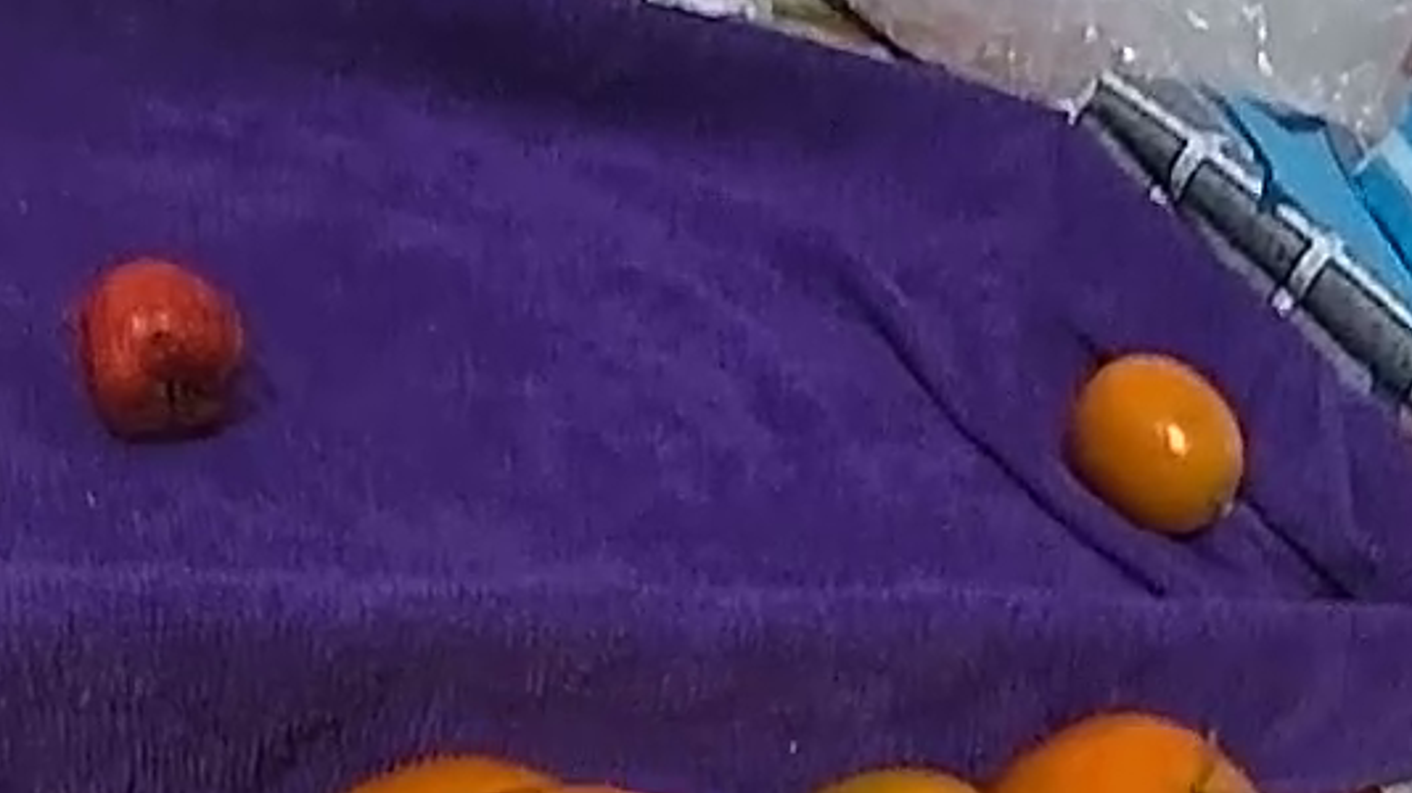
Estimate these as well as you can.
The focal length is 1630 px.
With the gripper camera view in mind, would the small red fruit at pixel (159,352) be wider than 5 centimetres? True or false? false
Versus the towel at pixel (503,374), is the small red fruit at pixel (159,352) further right or further left in the image? left
